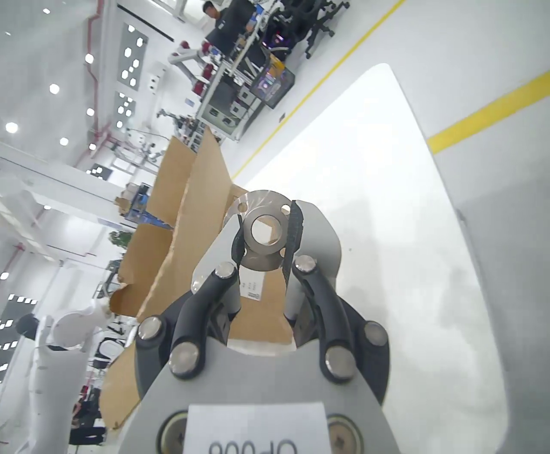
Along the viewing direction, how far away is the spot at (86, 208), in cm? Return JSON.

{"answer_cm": 495.1}

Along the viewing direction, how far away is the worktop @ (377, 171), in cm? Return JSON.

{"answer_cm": 30.5}

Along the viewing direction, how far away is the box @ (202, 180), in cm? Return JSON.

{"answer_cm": 25.5}

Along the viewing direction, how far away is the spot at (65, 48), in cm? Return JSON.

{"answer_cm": 412.0}

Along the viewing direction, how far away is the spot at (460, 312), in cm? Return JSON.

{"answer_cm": 17.0}

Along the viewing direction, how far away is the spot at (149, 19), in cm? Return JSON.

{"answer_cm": 488.6}

